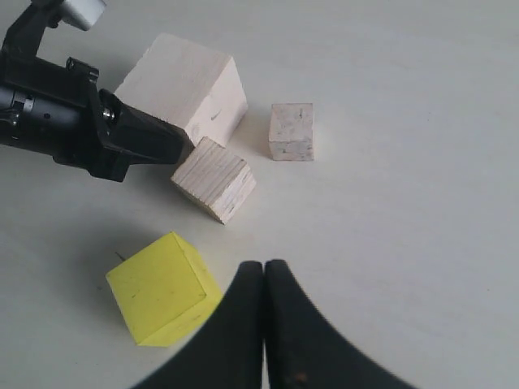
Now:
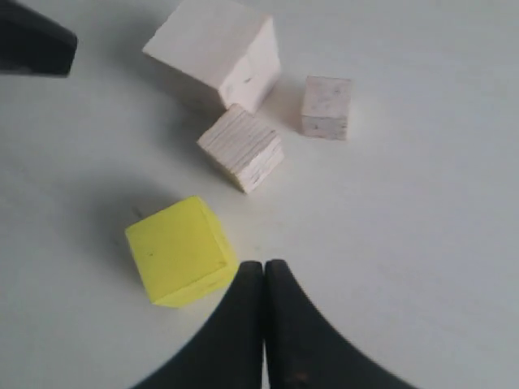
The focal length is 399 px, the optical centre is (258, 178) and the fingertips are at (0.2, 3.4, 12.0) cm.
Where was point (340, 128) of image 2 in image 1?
[307, 150]
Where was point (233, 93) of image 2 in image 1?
[200, 131]
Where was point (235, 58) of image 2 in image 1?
[199, 99]
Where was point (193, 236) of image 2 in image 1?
[172, 272]
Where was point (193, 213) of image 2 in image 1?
[171, 250]
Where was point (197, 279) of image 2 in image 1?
[180, 314]
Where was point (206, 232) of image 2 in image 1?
[185, 266]
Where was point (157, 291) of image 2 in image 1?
[142, 332]
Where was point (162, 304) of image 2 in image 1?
[147, 344]
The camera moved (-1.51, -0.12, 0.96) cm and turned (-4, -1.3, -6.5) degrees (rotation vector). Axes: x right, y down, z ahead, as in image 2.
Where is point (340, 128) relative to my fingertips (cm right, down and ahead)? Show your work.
In image 1: (307, 150)
Lens distortion: small
Corrected for the turn = (307, 150) rotated by (4, 1.3, 6.5) degrees = (321, 128)
Shift in x = 321 - 340 = -19 px
Pixels from centre = 321 - 258 = 63 px
Depth = (focal length * move right - pixels from centre * move ahead) / shift = (399 * (-1.51) - 63 * 0.96) / (-19) = (-602.49 - 60.48) / (-19) = -662.97 / (-19) = 34.9 cm
Right of the camera = (x - centre x) * depth / focal length = (340 - 258) * 34.9 / 399 = 7.2 cm
Down from the camera = (y - centre y) * depth / focal length = (128 - 178) * 34.9 / 399 = -4.4 cm
Offset = (right, down, depth) - fingertips = (7.2, -4.4, 34.9) - (0.2, 3.4, 12.0) = (7.0, -7.8, 22.9) cm
Would closing now pinch that exact spot? no
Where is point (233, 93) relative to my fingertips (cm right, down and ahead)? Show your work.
In image 1: (200, 131)
Lens distortion: small
Corrected for the turn = (200, 131) rotated by (4, 1.3, 6.5) degrees = (216, 97)
Shift in x = 216 - 233 = -17 px
Pixels from centre = 216 - 258 = -42 px
Depth = (focal length * move right - pixels from centre * move ahead) / shift = (399 * (-1.51) - (-42) * 0.96) / (-17) = (-602.49 - (-40.32)) / (-17) = -562.17 / (-17) = 33.1 cm
Right of the camera = (x - centre x) * depth / focal length = (233 - 258) * 33.1 / 399 = -2.1 cm
Down from the camera = (y - centre y) * depth / focal length = (93 - 178) * 33.1 / 399 = -7.1 cm
Offset = (right, down, depth) - fingertips = (-2.1, -7.1, 33.1) - (0.2, 3.4, 12.0) = (-2.3, -10.5, 21.1) cm
Would closing now pinch that exact spot? no
